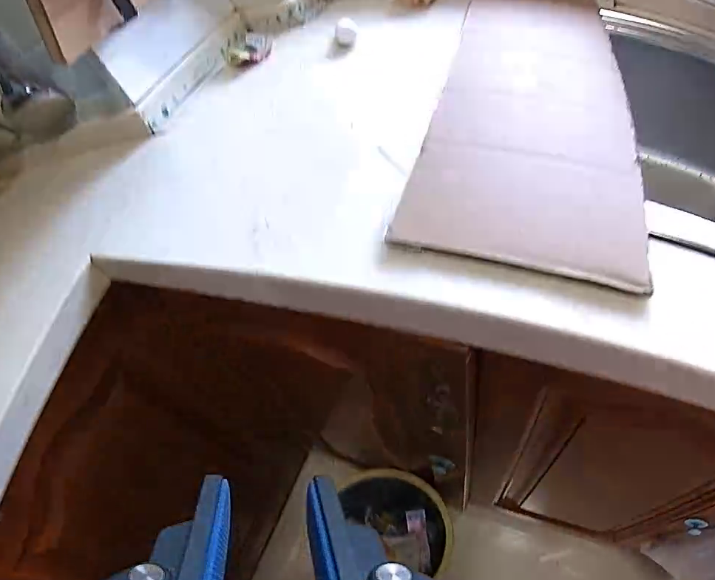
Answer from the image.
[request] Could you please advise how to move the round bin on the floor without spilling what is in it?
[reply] Grip the rim and keep it upright
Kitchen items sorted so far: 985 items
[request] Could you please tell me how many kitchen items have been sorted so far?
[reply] 985 items
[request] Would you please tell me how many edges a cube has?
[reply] A cube has twelve edges.
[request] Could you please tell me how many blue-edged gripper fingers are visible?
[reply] There are two blue-edged gripper fingers visible.
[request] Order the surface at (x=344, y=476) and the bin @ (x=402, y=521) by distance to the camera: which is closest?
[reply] The closer one is the bin @ (x=402, y=521).
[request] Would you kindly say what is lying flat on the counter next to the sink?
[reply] A flat piece of cardboard
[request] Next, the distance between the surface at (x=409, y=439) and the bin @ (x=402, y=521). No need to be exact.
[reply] Around 338 mm.
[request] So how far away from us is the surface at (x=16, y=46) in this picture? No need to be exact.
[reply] Depth: 378 mm.
